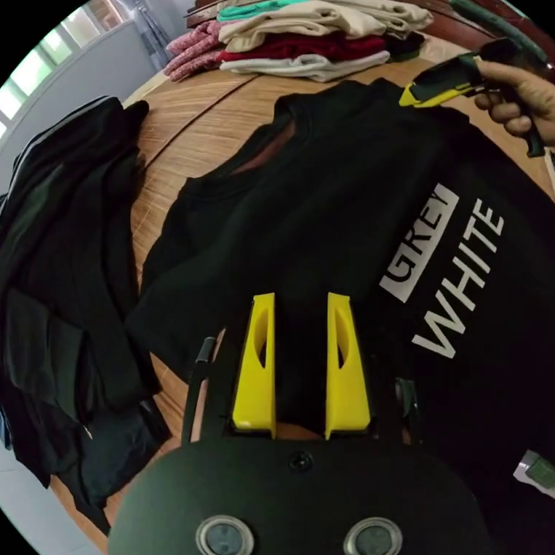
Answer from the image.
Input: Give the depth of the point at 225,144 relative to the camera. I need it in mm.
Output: 303
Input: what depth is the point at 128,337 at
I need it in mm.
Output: 218
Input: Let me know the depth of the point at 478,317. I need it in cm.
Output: 14.7
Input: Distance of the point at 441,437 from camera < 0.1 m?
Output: no
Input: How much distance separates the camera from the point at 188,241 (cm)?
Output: 24.2
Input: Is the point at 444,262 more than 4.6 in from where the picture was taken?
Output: yes
